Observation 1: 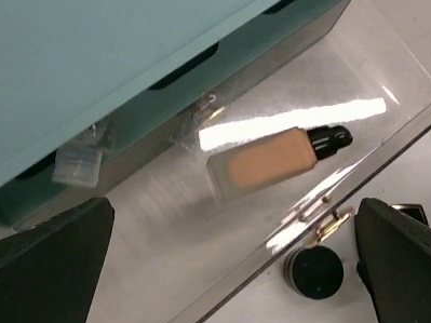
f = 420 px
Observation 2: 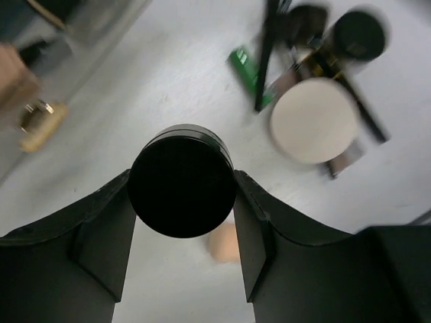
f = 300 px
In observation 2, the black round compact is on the right.
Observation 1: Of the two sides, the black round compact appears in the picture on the right.
